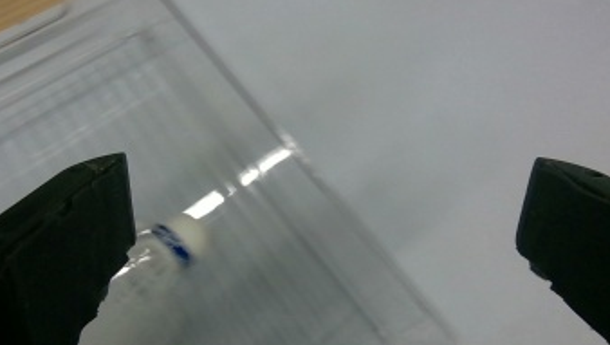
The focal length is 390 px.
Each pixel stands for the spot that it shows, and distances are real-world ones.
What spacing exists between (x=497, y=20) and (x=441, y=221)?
157mm

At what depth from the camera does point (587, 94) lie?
0.836 feet

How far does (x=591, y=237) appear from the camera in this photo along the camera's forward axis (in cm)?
7.4

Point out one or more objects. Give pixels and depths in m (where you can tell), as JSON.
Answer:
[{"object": "smooth white tube", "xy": [177, 241], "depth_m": 0.207}, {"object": "clear tray", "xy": [204, 102]}]

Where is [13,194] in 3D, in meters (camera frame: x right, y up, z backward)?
(-0.163, -0.012, -0.211)

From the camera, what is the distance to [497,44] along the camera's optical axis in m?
0.267

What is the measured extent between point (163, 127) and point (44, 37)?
0.371ft

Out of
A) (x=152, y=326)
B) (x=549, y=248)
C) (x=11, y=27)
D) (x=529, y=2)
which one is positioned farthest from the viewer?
(x=529, y=2)

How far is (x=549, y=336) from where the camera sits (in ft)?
0.656

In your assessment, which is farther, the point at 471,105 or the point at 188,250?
the point at 471,105

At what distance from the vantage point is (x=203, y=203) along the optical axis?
0.215 meters

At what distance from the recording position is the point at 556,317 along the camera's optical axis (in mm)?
203

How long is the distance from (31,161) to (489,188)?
26.4 centimetres

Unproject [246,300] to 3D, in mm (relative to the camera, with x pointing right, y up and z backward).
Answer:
(-30, -64, -198)

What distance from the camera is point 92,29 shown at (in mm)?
255

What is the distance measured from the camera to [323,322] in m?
0.196

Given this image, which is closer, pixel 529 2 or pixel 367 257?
pixel 367 257

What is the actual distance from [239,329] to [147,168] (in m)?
0.102
